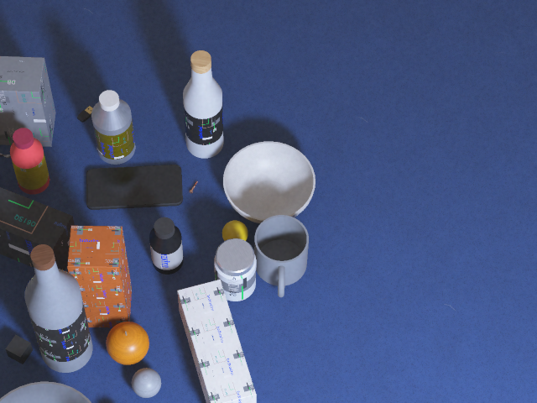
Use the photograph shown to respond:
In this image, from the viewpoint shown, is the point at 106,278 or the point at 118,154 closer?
the point at 106,278

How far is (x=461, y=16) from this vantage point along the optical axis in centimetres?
246.7

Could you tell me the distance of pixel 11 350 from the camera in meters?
2.124

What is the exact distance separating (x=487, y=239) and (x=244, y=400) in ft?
1.565

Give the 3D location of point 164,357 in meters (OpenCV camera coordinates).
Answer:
(-0.154, 0.230, 2.150)

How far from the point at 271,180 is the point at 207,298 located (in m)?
0.266

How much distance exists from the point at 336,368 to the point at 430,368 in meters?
0.139

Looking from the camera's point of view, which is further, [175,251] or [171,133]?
[171,133]

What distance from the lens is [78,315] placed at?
2012mm

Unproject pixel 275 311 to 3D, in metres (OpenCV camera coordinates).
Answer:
(0.011, 0.166, 2.189)

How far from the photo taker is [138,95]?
2.379 metres

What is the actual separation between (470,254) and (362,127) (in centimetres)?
28.1

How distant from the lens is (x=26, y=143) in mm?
2176

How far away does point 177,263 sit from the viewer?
219.9cm

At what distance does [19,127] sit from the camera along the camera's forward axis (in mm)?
2280

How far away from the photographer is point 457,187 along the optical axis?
230.0 cm

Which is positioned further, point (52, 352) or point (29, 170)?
point (29, 170)
